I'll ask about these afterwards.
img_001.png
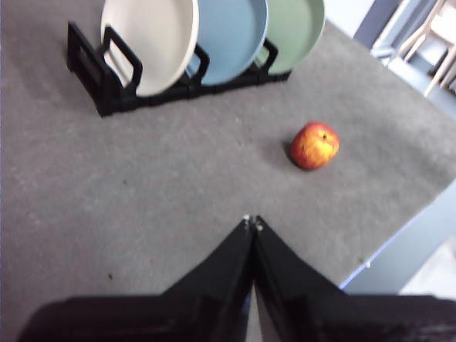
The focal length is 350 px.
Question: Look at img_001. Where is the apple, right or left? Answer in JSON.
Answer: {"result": "right"}

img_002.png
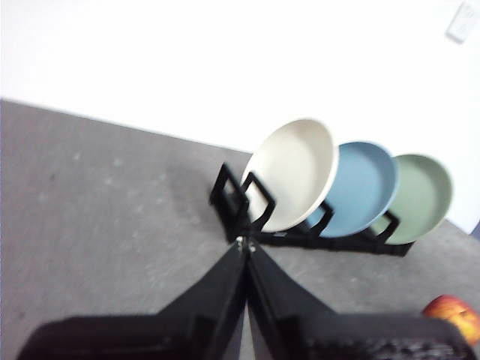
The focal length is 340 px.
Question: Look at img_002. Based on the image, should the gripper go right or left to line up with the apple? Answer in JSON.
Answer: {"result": "right"}

